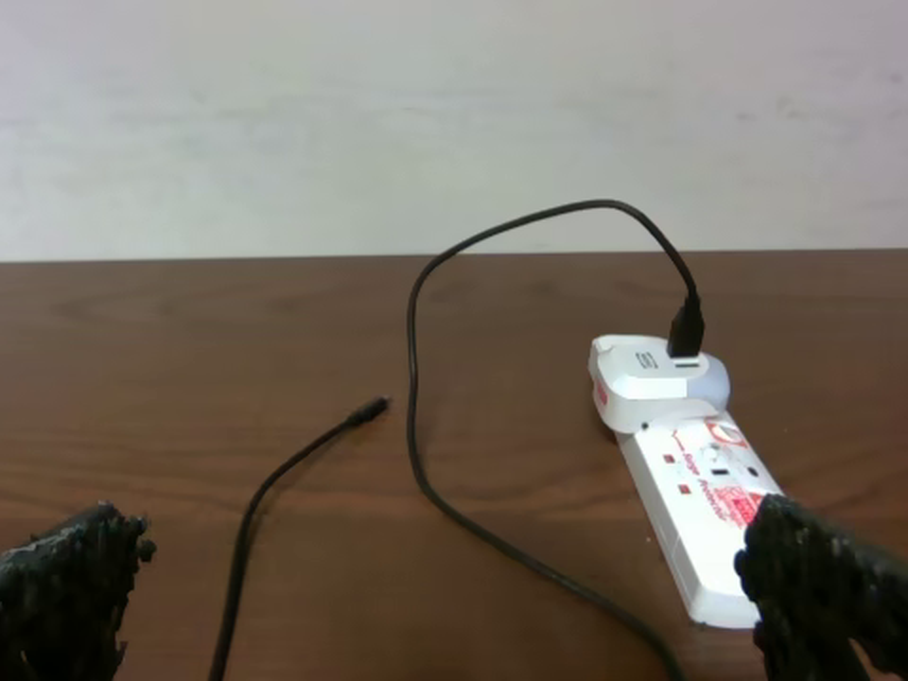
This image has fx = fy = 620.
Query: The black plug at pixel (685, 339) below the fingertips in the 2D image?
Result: no
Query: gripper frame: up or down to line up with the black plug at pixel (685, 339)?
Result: down
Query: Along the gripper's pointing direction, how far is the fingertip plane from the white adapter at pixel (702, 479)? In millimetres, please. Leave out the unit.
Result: 180
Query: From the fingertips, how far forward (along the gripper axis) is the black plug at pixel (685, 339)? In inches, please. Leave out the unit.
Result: 9.4
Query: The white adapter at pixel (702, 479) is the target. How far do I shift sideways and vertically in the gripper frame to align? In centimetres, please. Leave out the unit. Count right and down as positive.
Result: (13.9, 12.2)
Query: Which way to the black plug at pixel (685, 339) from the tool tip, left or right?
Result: right
